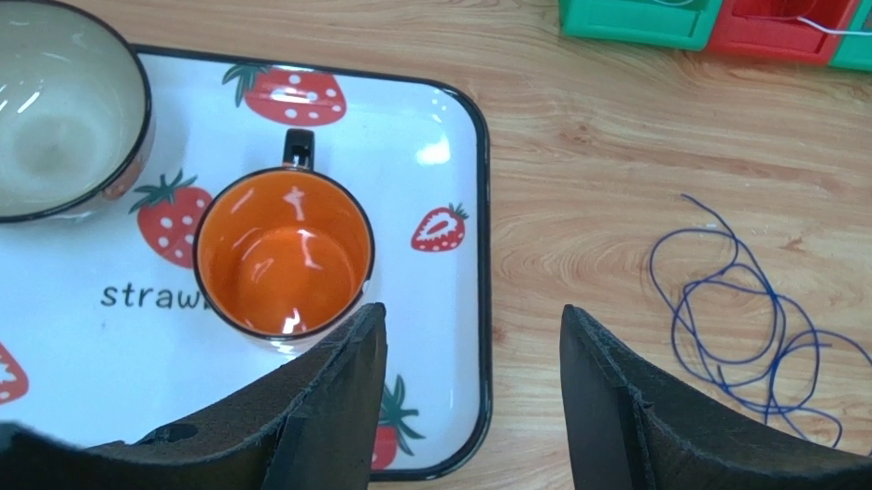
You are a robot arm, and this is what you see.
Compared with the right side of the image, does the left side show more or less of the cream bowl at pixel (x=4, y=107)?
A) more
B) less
A
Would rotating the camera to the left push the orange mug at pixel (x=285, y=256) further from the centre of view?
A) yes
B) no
B
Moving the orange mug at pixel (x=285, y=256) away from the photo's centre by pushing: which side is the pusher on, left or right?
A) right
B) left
A
